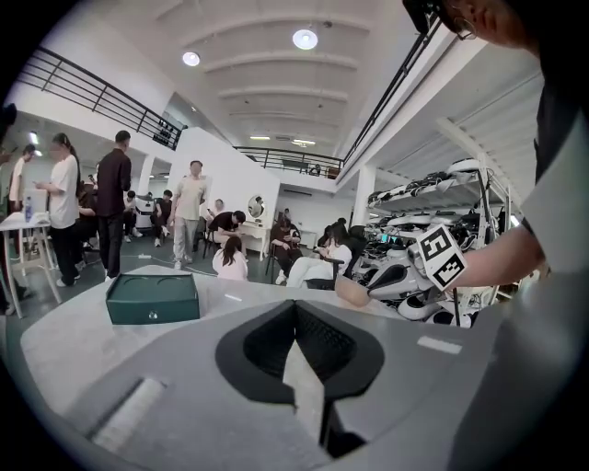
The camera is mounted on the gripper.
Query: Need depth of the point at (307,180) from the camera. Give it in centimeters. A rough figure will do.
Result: 499 centimeters.
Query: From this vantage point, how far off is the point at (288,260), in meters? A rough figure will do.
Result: 2.07 meters.
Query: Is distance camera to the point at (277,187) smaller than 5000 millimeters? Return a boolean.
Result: True
